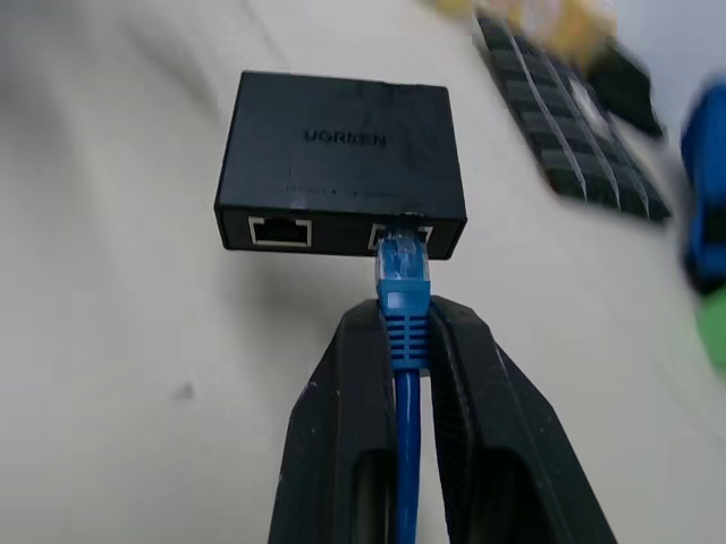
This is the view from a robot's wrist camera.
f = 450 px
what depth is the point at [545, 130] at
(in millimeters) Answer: 354 mm
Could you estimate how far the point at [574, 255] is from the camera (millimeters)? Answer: 301 mm
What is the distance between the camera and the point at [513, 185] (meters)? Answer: 0.322 m
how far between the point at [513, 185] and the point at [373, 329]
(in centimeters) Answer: 27.5 cm
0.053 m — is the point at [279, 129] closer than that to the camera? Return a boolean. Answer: False
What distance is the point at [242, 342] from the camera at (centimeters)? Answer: 15.2 cm
